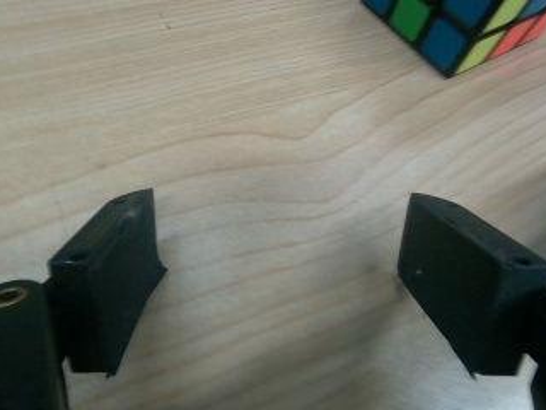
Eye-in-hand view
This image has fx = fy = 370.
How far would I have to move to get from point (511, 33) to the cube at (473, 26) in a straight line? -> The distance is about 2.5 cm.
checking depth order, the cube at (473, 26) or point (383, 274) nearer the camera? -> Closer: point (383, 274)
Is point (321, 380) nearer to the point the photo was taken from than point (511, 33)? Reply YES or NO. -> YES
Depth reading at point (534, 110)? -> The depth is 14.6 cm.
